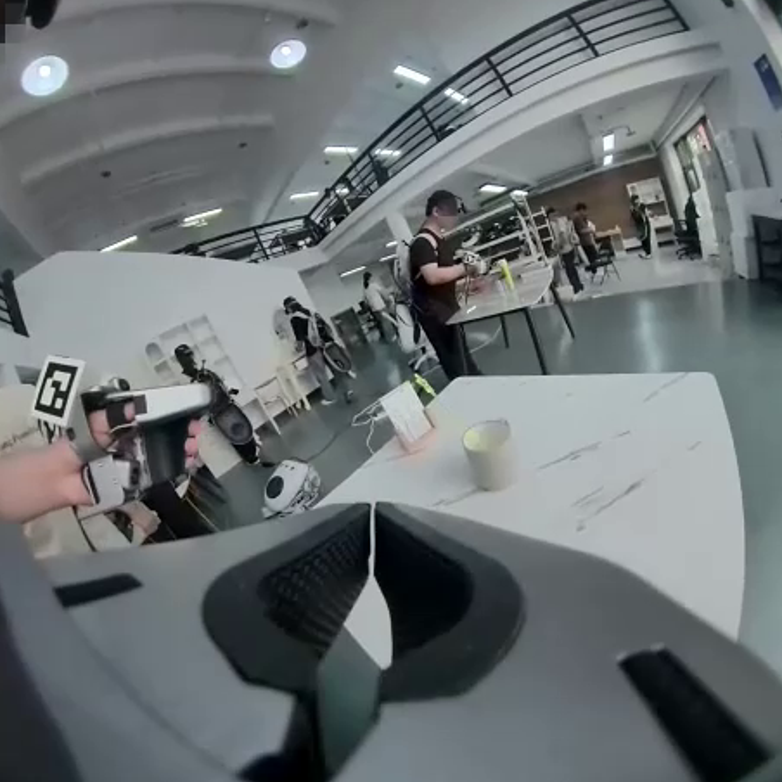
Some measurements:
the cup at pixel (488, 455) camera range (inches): 15.1
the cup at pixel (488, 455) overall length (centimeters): 11.9
